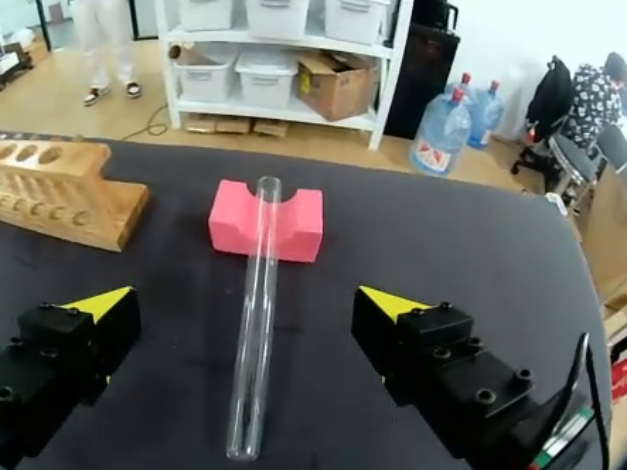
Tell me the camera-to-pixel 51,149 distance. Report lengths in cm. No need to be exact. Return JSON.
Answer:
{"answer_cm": 15}
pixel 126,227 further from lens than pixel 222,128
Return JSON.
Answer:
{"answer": false}
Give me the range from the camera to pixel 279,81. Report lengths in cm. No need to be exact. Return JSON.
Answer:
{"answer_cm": 131}
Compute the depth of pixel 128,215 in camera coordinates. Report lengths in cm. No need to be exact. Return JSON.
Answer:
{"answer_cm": 21}
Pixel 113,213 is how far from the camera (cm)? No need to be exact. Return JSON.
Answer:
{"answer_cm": 21}
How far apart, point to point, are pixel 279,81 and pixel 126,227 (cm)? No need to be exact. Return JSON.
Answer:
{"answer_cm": 132}
